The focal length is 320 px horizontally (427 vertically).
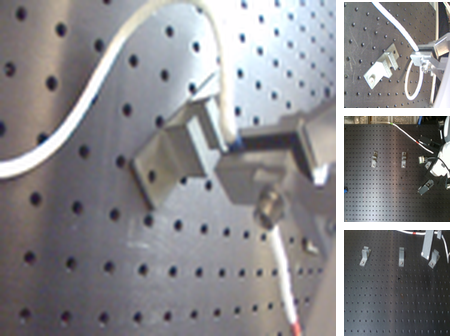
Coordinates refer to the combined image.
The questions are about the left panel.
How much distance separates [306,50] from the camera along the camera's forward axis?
1.080ft

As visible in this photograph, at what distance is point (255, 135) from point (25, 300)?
0.439 feet

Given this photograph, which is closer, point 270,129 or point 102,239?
point 270,129

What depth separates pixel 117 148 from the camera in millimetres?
193

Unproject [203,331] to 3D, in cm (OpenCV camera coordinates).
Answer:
(2.7, 9.5, 23.6)

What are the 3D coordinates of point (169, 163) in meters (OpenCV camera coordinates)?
(0.001, -0.002, 0.212)

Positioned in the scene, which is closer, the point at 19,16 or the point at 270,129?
the point at 270,129

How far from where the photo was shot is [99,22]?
0.184m

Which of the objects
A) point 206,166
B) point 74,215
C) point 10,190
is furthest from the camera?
point 206,166

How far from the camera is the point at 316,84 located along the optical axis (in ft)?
1.118

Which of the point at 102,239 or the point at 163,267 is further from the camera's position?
the point at 163,267

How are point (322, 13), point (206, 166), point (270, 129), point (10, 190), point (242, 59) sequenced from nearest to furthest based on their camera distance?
point (270, 129) → point (10, 190) → point (206, 166) → point (242, 59) → point (322, 13)

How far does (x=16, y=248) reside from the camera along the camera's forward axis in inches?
6.15

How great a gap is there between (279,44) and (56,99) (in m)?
0.222

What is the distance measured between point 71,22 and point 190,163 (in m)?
0.098

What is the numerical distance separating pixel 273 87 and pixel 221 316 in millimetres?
162

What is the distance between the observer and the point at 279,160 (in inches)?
4.24

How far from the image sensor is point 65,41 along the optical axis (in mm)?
172

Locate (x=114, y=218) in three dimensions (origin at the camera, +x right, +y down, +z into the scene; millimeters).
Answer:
(-34, 24, 204)

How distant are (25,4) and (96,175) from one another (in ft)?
0.278

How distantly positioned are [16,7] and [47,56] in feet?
0.090

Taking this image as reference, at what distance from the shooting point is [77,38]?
6.95 inches

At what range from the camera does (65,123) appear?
0.166 m
